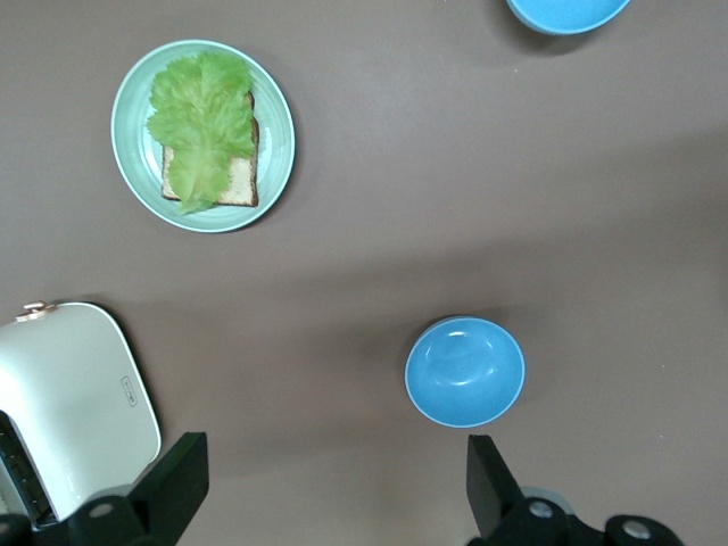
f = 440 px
**Question:** up/down in my cam frame to face the green bowl at pixel (138, 152)
**Answer:** Up.

**Question:** How far sideways must you move the gripper to be aligned with the brighter blue bowl at pixel (466, 364)?
**Answer:** Right: 13.2 cm.

**Question:** Is the green bowl at pixel (138, 152) right of the gripper or left of it?
**Answer:** Left.

**Question:** Estimate how much forward motion is left before the fingertips draw level with the green bowl at pixel (138, 152).
**Answer:** Around 33.5 cm.

